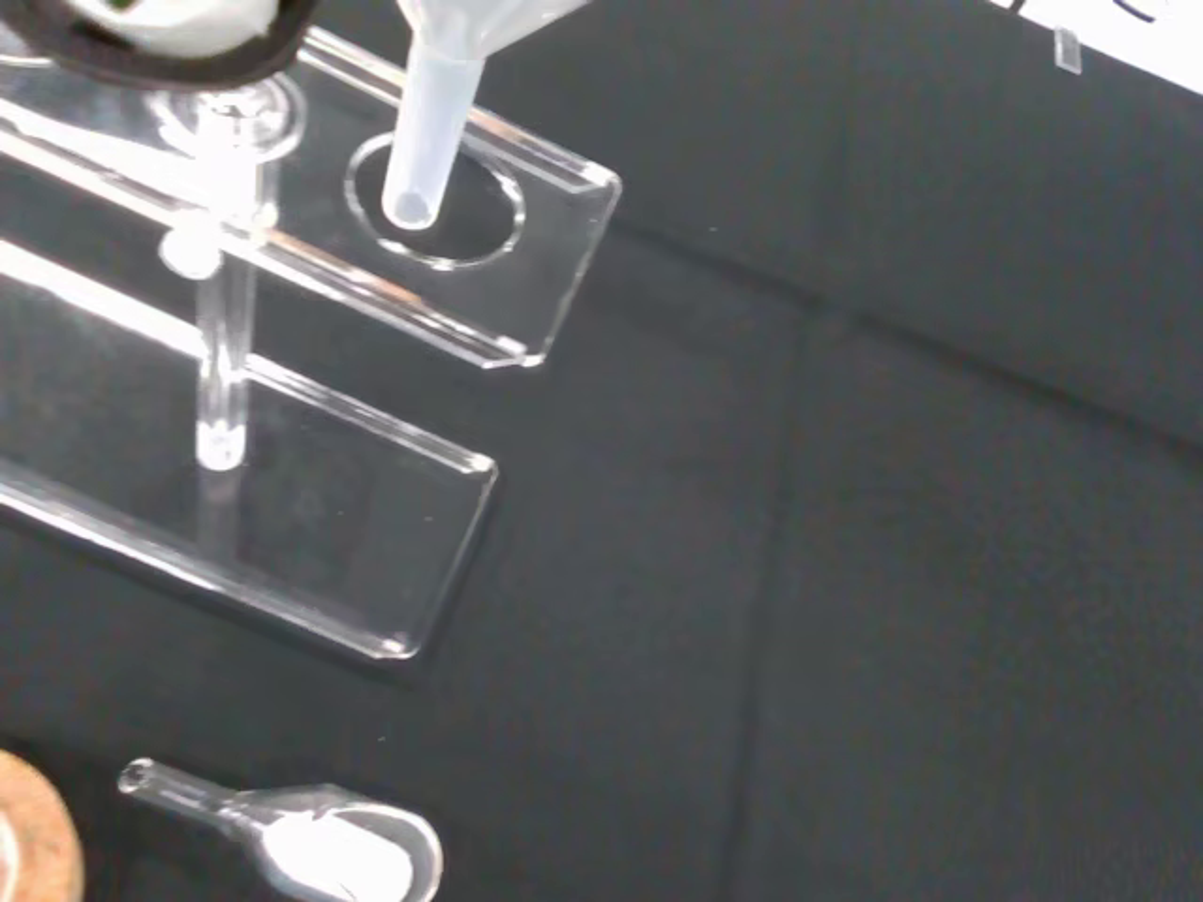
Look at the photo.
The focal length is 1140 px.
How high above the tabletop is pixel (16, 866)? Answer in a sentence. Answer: Its height is 3.1 centimetres.
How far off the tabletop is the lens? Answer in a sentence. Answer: The camera is at 41.3 centimetres.
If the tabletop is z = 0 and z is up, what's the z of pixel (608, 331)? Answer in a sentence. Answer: Its height is 0.0 centimetres.
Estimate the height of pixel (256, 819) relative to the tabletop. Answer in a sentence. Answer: Its height is 1.5 centimetres.
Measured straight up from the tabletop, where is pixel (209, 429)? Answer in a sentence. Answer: Its height is 2.8 centimetres.
